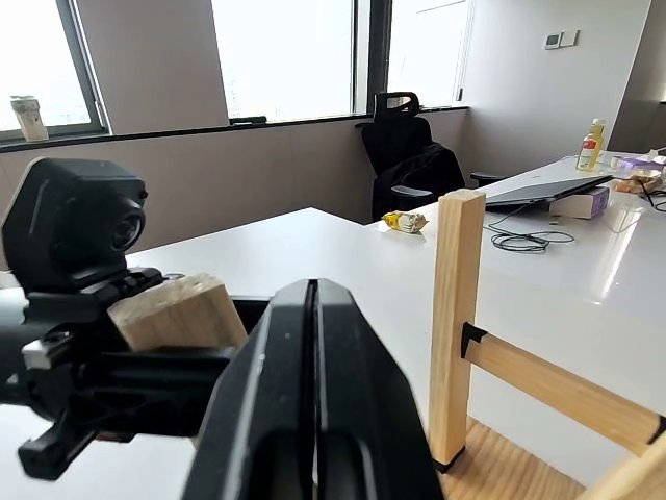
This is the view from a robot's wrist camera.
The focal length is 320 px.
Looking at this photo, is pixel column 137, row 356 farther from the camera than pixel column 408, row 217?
No

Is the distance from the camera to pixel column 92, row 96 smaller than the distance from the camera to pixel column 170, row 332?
No

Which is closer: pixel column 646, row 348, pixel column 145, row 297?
pixel column 145, row 297

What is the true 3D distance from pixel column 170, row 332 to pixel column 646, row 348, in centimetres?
55.0

